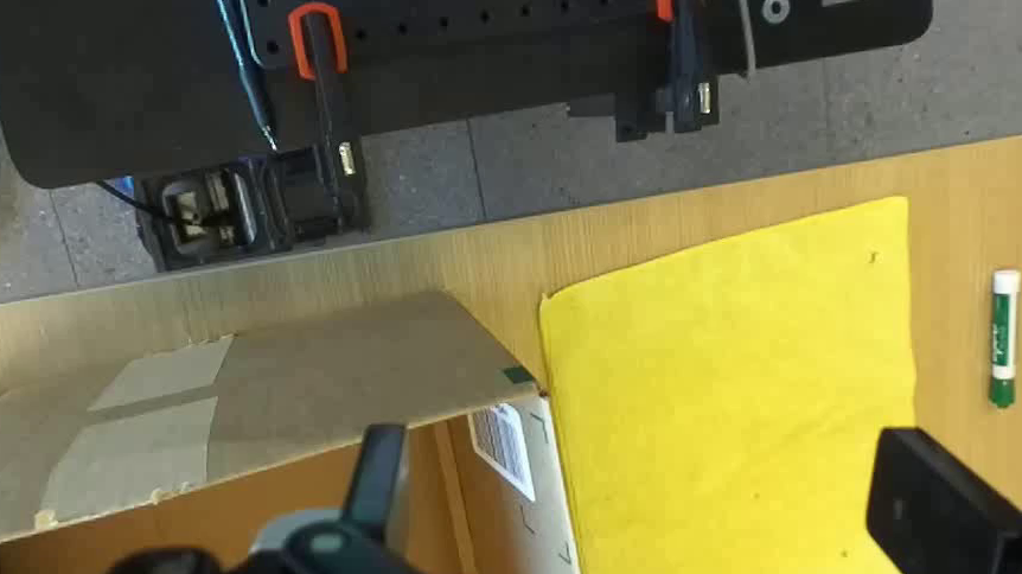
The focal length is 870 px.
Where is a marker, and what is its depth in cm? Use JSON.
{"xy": [1004, 280], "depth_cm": 72.4}
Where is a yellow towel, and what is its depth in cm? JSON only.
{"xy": [730, 349], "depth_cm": 68.8}
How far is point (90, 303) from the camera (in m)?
0.601
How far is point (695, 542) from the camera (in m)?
0.721
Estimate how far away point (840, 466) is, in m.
0.732
